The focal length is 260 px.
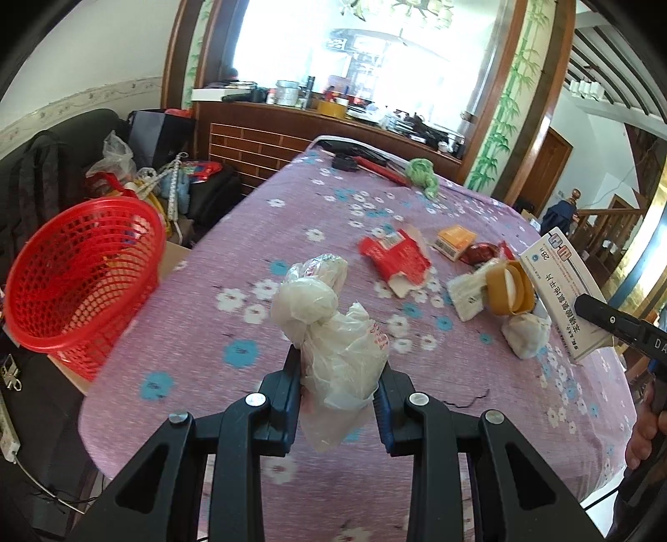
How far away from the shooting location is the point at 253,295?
0.718 ft

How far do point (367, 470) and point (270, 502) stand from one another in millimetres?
64

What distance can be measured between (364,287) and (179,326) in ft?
0.594

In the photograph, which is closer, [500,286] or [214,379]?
[214,379]

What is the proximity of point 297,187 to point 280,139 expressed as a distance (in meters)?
0.642

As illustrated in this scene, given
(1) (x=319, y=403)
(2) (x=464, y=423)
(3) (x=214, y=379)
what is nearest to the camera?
(2) (x=464, y=423)

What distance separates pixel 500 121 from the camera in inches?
30.04

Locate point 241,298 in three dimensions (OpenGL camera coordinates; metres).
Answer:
(-0.079, -0.010, -0.212)

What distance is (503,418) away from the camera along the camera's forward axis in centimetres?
6.1

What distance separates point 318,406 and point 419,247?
0.256 meters

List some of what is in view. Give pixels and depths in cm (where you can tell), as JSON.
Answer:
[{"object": "purple floral desk", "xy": [259, 234], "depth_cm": 28.4}, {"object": "red basket", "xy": [79, 271]}, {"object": "crumpled white plastic bag", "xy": [334, 334], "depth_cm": 9.7}]

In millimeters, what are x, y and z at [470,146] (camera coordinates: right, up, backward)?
(534, 545, -783)

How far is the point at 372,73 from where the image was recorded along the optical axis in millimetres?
777

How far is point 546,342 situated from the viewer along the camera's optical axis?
0.746 ft

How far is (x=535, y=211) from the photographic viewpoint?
3.503 metres

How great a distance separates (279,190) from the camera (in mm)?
378

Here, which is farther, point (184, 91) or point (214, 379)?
point (184, 91)

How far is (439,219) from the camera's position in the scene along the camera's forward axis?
47.9cm
